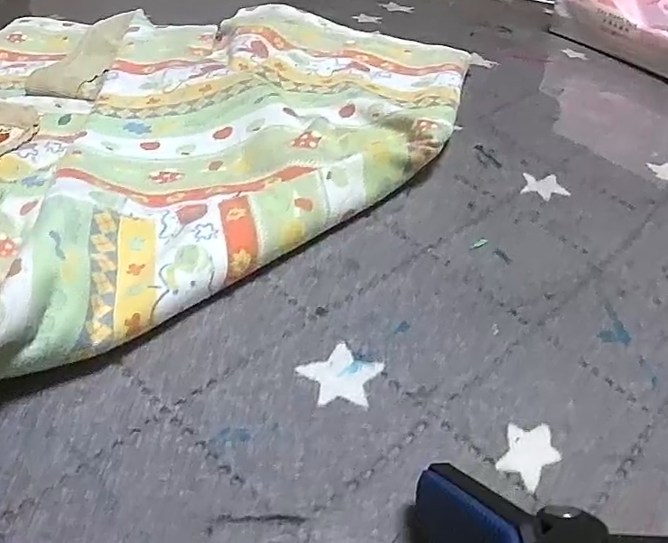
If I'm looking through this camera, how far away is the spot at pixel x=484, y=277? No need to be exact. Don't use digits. ten inches
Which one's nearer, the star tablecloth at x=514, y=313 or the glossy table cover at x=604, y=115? the star tablecloth
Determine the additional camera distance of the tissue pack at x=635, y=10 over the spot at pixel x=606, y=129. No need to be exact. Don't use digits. four inches
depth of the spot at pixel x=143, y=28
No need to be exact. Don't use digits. fifteen inches
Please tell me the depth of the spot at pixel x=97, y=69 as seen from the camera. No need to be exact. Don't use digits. fifteen inches
